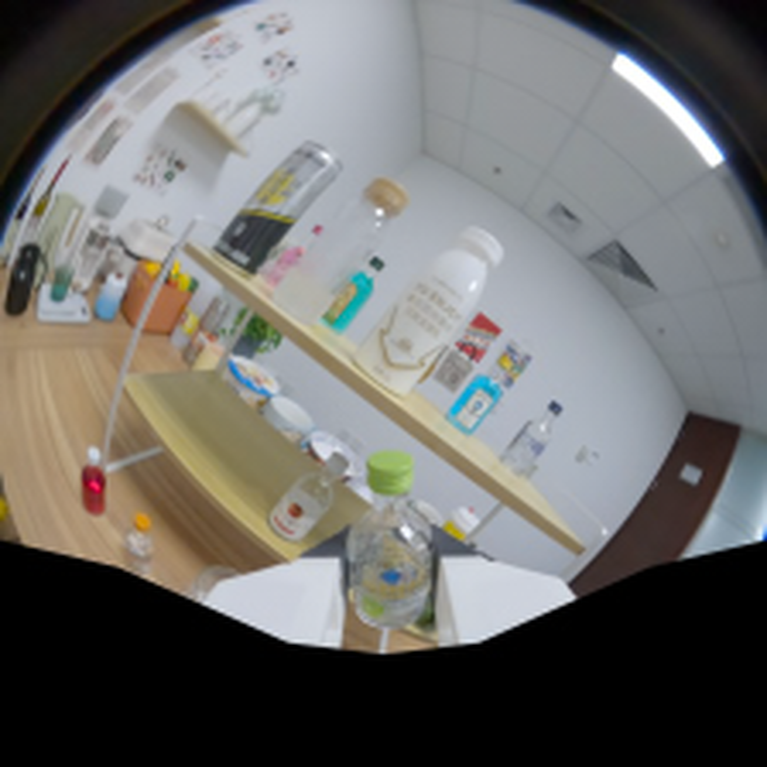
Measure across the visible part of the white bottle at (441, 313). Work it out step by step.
True size: about 4.9 cm
Edge pixels: (413, 288), (462, 331)
Size in pixels = sqrt((462 - 413)^2 + (331 - 288)^2) = 65 px
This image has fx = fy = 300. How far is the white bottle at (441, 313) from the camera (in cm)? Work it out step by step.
Distance = focal length * true size / size in pixels = 300 * 4.9 / 65 = 22.6 cm
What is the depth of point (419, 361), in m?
0.216
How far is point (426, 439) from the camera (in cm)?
20.0
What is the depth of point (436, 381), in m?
2.025
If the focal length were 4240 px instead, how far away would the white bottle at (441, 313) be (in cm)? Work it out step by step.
Distance = focal length * true size / size in pixels = 4240 * 4.9 / 65 = 319.6 cm
